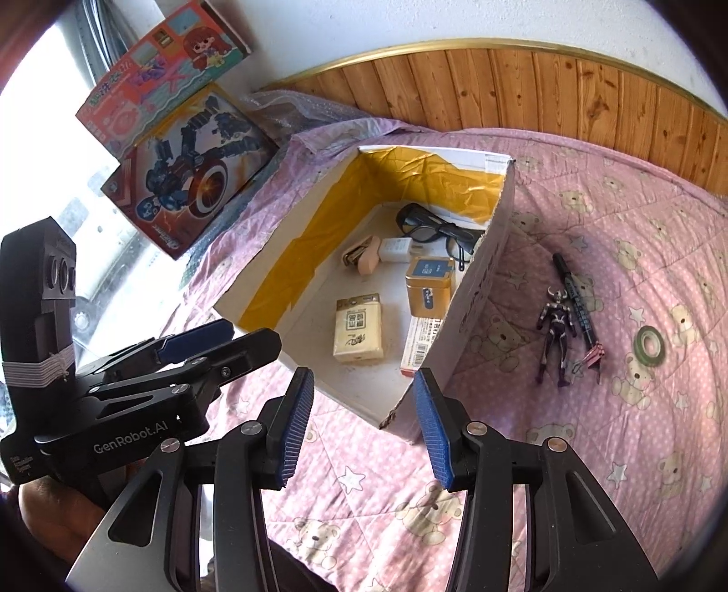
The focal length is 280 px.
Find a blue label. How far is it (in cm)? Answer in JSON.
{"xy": [426, 268], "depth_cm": 29.0}
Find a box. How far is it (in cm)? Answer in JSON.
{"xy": [173, 181], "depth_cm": 57.0}
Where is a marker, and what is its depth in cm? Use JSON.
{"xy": [595, 348], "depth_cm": 21.1}
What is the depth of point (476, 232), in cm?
32.7
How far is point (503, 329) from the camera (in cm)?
27.7
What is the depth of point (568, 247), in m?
0.296
